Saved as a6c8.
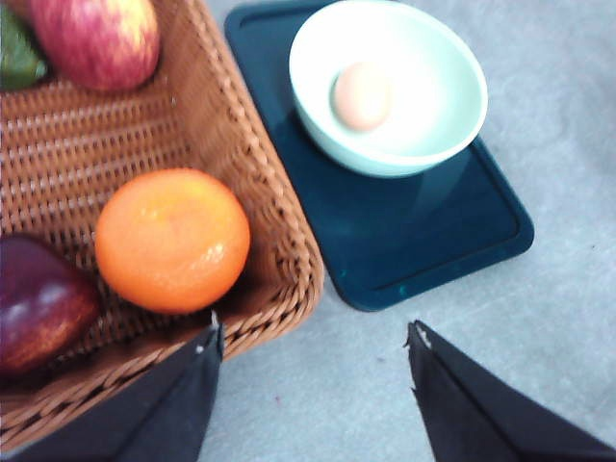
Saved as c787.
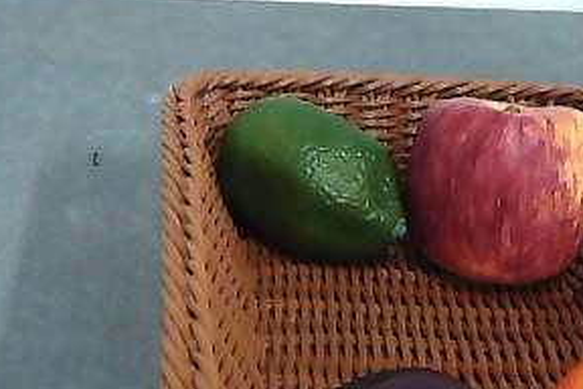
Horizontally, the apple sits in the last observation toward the right.
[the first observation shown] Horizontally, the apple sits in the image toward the left.
